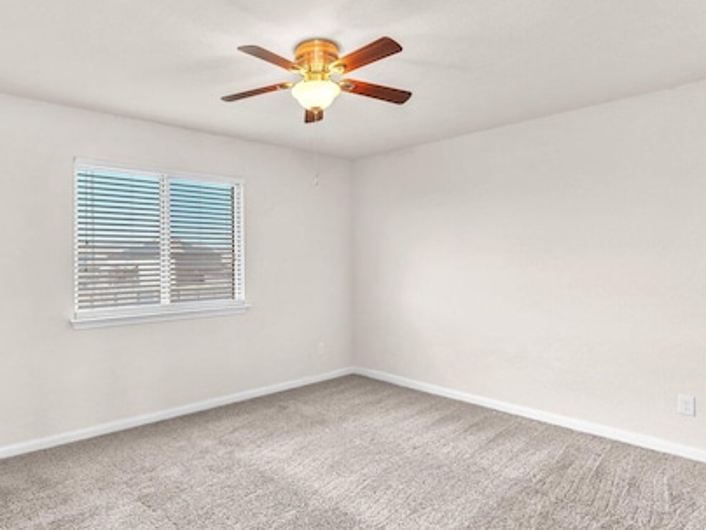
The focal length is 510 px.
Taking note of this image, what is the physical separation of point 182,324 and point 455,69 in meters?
2.75

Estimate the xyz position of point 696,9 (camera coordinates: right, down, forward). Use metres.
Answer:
(1.50, -1.14, 2.54)

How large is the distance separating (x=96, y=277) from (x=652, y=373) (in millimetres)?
3936

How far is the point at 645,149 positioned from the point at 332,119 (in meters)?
2.15

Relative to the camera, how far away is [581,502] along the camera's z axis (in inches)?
115

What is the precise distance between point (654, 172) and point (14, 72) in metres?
4.08

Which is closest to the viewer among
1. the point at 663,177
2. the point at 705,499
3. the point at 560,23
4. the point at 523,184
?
the point at 560,23

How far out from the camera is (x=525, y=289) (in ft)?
14.4

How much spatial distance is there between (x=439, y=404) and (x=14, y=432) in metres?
3.32

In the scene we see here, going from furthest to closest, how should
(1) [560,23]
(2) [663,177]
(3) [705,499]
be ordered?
(2) [663,177] → (3) [705,499] → (1) [560,23]

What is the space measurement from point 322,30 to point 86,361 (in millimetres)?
2739

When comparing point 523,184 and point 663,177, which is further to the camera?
point 523,184

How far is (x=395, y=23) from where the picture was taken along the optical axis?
2.43m

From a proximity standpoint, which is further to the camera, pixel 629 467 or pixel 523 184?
pixel 523 184

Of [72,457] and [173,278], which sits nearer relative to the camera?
[72,457]

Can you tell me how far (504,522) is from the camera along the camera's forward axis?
2661 mm

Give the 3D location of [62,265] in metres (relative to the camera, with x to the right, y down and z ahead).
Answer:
(-2.04, 0.00, 3.34)

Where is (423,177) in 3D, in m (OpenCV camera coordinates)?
(0.64, -0.83, 5.03)

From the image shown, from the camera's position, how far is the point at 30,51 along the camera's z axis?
97.0 inches

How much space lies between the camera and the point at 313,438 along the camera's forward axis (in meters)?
3.69

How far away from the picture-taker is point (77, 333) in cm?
343

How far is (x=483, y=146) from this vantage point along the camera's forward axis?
460 cm

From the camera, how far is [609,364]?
3.99 m
